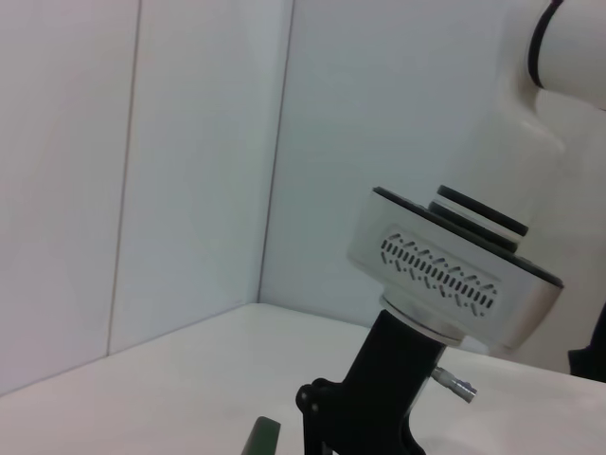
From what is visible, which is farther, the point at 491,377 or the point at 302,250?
the point at 302,250

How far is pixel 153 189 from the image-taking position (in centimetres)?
71.9

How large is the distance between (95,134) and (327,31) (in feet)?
1.69

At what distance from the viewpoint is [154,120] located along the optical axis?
0.70 metres

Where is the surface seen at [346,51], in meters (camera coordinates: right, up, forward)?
(0.083, 0.301, 0.976)

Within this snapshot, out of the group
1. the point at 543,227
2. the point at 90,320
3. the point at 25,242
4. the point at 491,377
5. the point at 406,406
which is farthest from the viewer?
the point at 543,227

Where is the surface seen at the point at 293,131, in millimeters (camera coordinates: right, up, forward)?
(-7, 176, 1022)

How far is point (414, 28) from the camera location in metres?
0.93

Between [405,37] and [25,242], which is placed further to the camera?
[405,37]

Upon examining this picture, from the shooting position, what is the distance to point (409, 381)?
0.35 meters

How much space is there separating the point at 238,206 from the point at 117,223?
296 mm

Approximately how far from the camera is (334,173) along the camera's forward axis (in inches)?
39.33

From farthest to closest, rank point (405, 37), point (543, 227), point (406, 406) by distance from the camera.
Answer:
point (543, 227), point (405, 37), point (406, 406)

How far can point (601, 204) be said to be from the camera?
168.3 cm

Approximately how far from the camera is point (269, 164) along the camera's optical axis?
102.2 cm

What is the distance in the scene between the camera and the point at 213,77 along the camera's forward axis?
809 mm

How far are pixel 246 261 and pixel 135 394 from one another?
0.42 meters

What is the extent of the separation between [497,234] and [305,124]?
72.5 centimetres

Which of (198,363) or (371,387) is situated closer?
(371,387)

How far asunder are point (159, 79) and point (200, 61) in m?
0.09

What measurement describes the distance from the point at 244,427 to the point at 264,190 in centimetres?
53.2

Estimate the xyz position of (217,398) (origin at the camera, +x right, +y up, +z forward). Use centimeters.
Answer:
(-8.4, -17.9, 61.4)

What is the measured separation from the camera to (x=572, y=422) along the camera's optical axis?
26.78 inches
